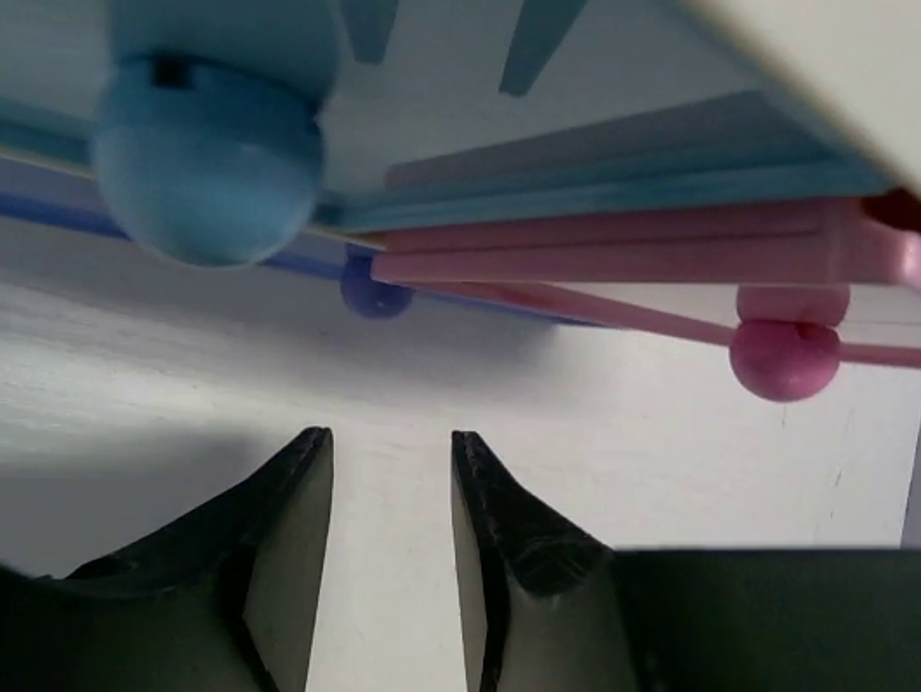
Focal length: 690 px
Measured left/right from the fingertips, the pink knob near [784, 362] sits 7.3 cm to the right.
